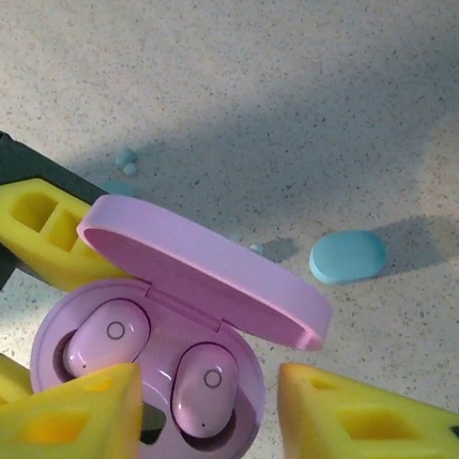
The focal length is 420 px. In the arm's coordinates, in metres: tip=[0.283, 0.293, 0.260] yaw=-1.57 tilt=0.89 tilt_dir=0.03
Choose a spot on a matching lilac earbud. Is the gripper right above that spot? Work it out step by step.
Matching lilac earbud: pixel (205, 384)
Where the gripper would land: (210, 385)
Gap right in the image ≈ -0.001 m
Gap up in the image ≈ 0.000 m
Image right, in the arm's axes = (cos(yaw), sin(yaw)) = (cos(-1.57), sin(-1.57)) = (0.001, -1.000)
Image up, in the arm's axes = (-sin(yaw), cos(yaw)) = (1.000, 0.001)
Move = gap right × image right + gap up × image up = -0.001 × (0.001, -1.000) + 0.000 × (1.000, 0.001) = (0.000, 0.001) m
Goal = tip + move = (0.283, 0.293) + (0.000, 0.001) = (0.283, 0.294) m
Distance to move = √(0.000² + 0.001²) = 0.001 m
Lined up (within 0.02 m)? 0.001 < 0.02, so yes
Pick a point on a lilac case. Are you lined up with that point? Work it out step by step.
Lilac case: pixel (200, 286)
Where the gripper would land: (210, 385)
Gap right in the image ≈ -0.002 m
Gap up in the image ≈ 0.023 m
Image right, in the arm's axes = (cos(yaw), sin(yaw)) = (cos(-1.57), sin(-1.57)) = (0.001, -1.000)
Image up, in the arm's axes = (-sin(yaw), cos(yaw)) = (1.000, 0.001)
Move = gap right × image right + gap up × image up = -0.002 × (0.001, -1.000) + 0.023 × (1.000, 0.001) = (0.023, 0.002) m
Goal = tip + move = (0.283, 0.293) + (0.023, 0.002) = (0.306, 0.295) m
Distance to move = √(0.023² + 0.002²) = 0.023 m
Lined up (within 0.02 m)? 0.023 ≥ 0.02, so no
